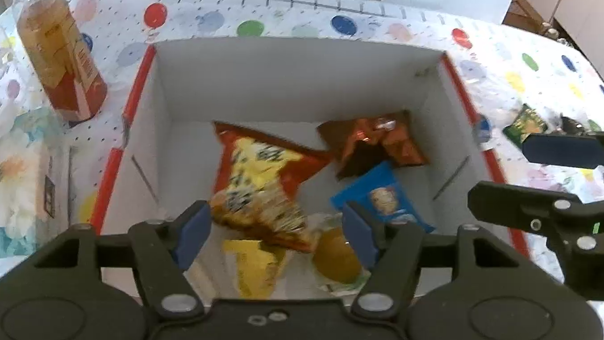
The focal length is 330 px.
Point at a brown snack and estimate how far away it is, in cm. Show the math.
Position in the image: (361, 142)
Endpoints: (367, 117), (375, 165)
Size in pixels = √((375 - 367)² + (165 - 117)²) = 49 px
Actual size ≈ 4.4 cm
Distance from the camera = focal length × actual size / size in pixels = 330 × 4.4 / 49 = 29.6 cm
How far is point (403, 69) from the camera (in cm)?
30.3
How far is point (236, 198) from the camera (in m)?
0.241
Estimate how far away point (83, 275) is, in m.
0.061
